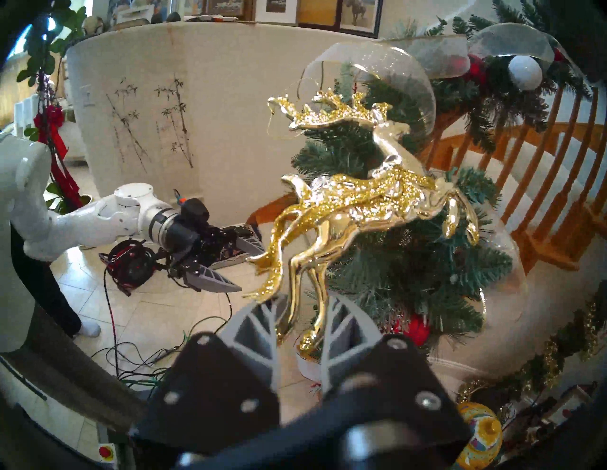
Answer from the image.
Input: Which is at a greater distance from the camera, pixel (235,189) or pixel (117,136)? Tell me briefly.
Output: Pixel (235,189) is more distant.
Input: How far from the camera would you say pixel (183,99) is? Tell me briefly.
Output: Maybe 1.2 meters.
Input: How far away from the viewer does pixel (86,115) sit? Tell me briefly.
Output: About 1.0 meters from the camera.
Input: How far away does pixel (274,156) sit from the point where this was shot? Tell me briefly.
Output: The camera is 1.6 meters from pixel (274,156).
